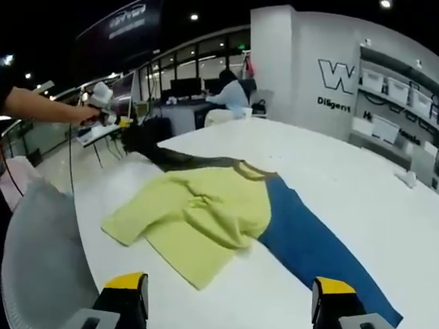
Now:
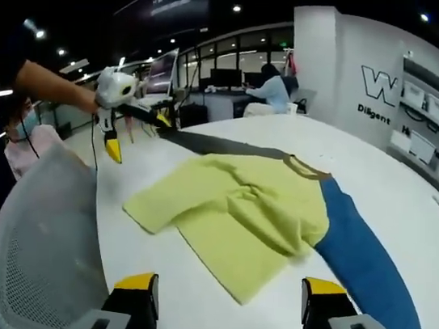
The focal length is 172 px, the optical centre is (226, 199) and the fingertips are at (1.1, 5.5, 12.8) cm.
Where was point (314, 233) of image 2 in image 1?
[254, 228]
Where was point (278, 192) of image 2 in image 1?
[224, 198]
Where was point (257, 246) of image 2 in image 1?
[208, 244]
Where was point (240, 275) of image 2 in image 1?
[196, 268]
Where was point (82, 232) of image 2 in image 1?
[71, 251]
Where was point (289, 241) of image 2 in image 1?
[233, 237]
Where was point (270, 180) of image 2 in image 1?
[218, 188]
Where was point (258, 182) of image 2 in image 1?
[208, 191]
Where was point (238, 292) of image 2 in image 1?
[196, 281]
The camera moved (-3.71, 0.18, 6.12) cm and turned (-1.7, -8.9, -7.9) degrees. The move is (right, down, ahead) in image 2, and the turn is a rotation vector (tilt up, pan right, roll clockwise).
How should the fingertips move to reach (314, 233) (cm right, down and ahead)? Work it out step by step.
In image 1: (254, 228)
Lens distortion: too large to triangulate
Depth by eye ~ 21.9 cm
Right of the camera ~ 12.4 cm
Down from the camera ~ 4.8 cm
From the fingertips = (right, down, depth) - fingertips = (12.4, 4.8, 21.9) - (1.1, 5.5, 12.8) = (11.3, -0.7, 9.1) cm
Would closing now pinch that exact spot? no
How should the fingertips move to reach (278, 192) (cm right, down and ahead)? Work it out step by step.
In image 1: (224, 198)
Lens distortion: small
Corrected for the turn = (224, 198) rotated by (1.7, 8.9, 7.9) degrees = (251, 194)
Parallax in x = 251 - 278 = -27 px
Pixels from centre = 251 - 226 = 25 px
Depth = (focal length * move right - pixels from centre * move ahead) / parallax = (172 * (-3.71) - 25 * 6.12) / (-27) = (-638.12 - 153) / (-27) = -791.12 / (-27) = 29.3 cm
Right of the camera ~ 9.1 cm
Down from the camera ~ -1.3 cm
From the fingertips = (right, down, depth) - fingertips = (9.1, -1.3, 29.3) - (1.1, 5.5, 12.8) = (8.0, -6.8, 16.5) cm
Would closing now pinch that exact spot? no
